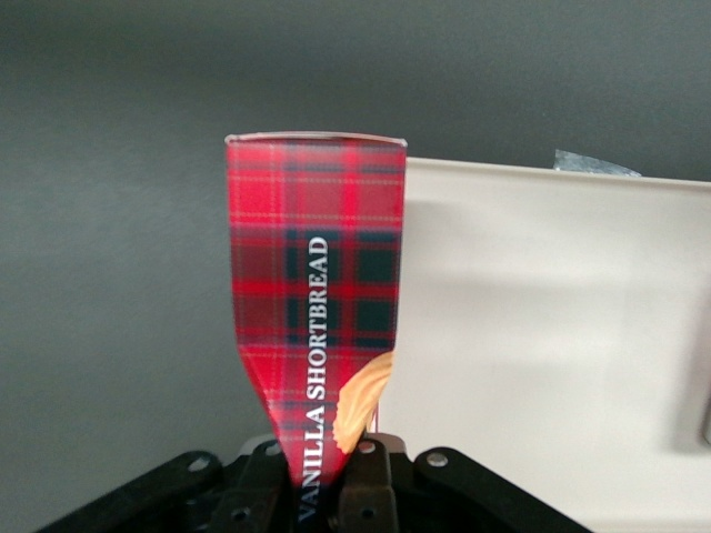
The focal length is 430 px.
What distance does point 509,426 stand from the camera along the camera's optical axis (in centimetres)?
32.1

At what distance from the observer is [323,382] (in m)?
0.106

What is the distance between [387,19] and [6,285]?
0.995 feet

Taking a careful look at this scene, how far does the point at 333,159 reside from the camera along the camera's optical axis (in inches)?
3.75

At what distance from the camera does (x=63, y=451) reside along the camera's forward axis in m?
0.290

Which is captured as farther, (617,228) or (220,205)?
(617,228)

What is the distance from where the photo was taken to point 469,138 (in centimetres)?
29.9

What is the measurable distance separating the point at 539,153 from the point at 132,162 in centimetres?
27.6

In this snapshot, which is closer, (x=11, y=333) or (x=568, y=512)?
(x=11, y=333)

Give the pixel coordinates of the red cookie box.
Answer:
(314, 322)

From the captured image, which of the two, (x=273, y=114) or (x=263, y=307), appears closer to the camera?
(x=263, y=307)

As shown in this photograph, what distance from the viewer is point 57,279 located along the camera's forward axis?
0.915 ft

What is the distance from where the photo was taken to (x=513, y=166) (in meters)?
0.304

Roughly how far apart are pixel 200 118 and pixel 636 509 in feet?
1.432

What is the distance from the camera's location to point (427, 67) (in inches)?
11.46

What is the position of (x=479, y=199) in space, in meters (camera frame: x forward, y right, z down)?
(0.302, 0.085, -0.051)

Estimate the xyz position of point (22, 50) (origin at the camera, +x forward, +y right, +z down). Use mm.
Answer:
(264, -206, -136)

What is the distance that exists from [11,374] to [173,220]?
147mm
